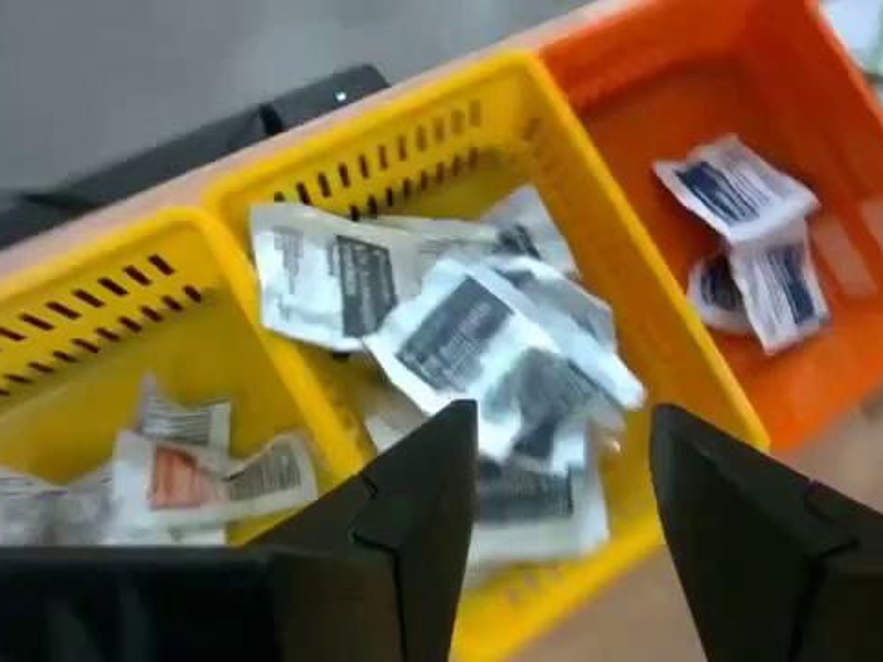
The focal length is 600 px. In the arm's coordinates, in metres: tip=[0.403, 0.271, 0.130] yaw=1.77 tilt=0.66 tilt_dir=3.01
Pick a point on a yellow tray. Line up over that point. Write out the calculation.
Yellow tray: at (479, 135)
Going straight down, the gripper lands at: (491, 463)
Offset right in the picture ≈ -0.005 m
Offset up in the picture ≈ 0.112 m
Picture right, in the arm's axes = (cos(yaw), sin(yaw)) = (cos(1.77), sin(1.77)) = (-0.198, 0.980)
Picture up, in the arm's axes = (-sin(yaw), cos(yaw)) = (-0.980, -0.198)
Move = offset right × picture right + offset up × picture up = -0.005 × (-0.198, 0.980) + 0.112 × (-0.980, -0.198) = (-0.109, -0.027) m
New position = tip + move = (0.403, 0.271) + (-0.109, -0.027) = (0.294, 0.244) m
Length of the move = √((-0.109)² + (-0.027)²) = 0.112 m
Lined up before the move (within 0.02 m)? 0.112 ≥ 0.02, so no
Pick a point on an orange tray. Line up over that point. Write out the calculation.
Orange tray: at (683, 72)
Going straight down, the gripper lands at: (491, 463)
Offset right in the picture ≈ 0.084 m
Offset up in the picture ≈ 0.165 m
Picture right, in the arm's axes = (cos(yaw), sin(yaw)) = (cos(1.77), sin(1.77)) = (-0.198, 0.980)
Picture up, in the arm's axes = (-sin(yaw), cos(yaw)) = (-0.980, -0.198)
Move = offset right × picture right + offset up × picture up = 0.084 × (-0.198, 0.980) + 0.165 × (-0.980, -0.198) = (-0.178, 0.050) m
New position = tip + move = (0.403, 0.271) + (-0.178, 0.050) = (0.225, 0.321) m
Length of the move = √((-0.178)² + 0.050²) = 0.185 m
Lined up before the move (within 0.02 m)? 0.185 ≥ 0.02, so no
